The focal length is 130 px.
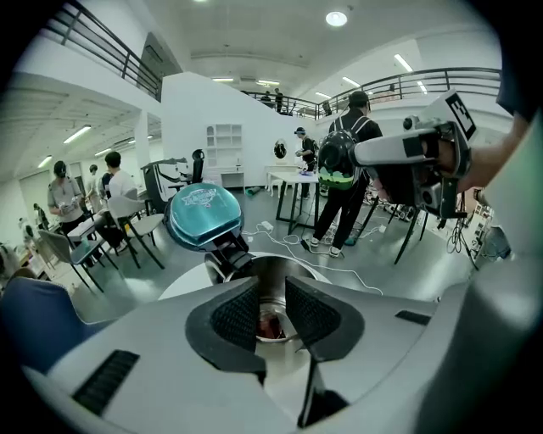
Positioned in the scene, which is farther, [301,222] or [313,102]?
[313,102]

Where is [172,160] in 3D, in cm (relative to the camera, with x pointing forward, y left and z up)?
(229.4, 219.4, 120.3)

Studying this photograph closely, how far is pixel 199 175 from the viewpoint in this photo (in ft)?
6.492

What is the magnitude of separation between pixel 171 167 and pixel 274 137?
10.287 feet

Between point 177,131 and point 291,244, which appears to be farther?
point 177,131

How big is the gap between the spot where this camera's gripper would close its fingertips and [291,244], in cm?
160.8

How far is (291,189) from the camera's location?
422.2 cm

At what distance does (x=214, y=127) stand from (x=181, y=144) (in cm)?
109.0

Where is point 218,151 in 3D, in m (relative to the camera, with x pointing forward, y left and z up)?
(3.311, 1.540, 1.834)

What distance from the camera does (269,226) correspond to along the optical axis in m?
2.116

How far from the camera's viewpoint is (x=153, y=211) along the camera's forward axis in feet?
7.543

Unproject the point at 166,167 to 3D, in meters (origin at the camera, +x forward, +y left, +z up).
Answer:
(2.154, 2.206, 0.999)

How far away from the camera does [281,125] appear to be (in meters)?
3.783

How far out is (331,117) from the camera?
410.1 centimetres

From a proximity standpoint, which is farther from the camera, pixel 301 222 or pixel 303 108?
pixel 303 108

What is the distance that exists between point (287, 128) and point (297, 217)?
3.401m

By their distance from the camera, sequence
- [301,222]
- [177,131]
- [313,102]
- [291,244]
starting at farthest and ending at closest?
[313,102] → [177,131] → [301,222] → [291,244]

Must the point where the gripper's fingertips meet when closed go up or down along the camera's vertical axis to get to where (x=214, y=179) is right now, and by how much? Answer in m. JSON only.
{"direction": "up", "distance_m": 1.045}

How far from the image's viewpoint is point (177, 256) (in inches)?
52.57

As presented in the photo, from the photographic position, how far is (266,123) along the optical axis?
11.576 ft

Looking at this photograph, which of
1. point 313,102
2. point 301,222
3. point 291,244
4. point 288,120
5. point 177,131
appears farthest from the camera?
point 313,102

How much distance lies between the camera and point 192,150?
311.9cm

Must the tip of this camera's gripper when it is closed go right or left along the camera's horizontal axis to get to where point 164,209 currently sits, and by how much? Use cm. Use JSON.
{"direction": "left", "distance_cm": 242.5}

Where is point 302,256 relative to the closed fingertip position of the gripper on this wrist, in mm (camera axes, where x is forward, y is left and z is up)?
(1337, -348, -435)

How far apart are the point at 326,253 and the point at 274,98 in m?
6.262

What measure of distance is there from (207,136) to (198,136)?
0.946 feet

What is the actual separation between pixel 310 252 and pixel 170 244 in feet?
6.234
